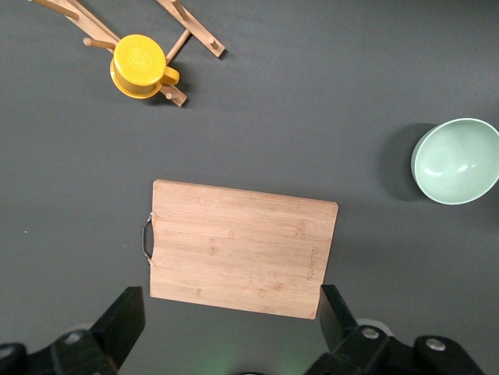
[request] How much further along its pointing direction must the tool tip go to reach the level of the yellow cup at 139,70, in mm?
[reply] About 255 millimetres.
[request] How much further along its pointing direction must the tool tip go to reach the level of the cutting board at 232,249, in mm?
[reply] About 394 millimetres.
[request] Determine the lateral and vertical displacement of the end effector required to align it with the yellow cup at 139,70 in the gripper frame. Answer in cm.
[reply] You'd move 14.1 centimetres left and 20.1 centimetres up.
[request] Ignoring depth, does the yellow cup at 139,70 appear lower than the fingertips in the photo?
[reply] No.
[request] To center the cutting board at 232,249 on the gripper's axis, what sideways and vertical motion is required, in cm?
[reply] Move 2.6 centimetres left and 8.2 centimetres down.
